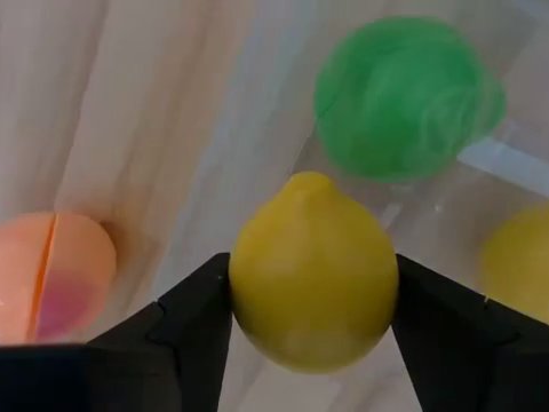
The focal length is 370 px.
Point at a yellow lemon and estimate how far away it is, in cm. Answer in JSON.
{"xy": [312, 259], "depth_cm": 8.1}
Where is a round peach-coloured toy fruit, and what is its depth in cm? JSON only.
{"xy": [40, 263], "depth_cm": 13.5}
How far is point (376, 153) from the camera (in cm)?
10.4
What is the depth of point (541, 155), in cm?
14.7
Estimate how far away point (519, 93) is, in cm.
14.0
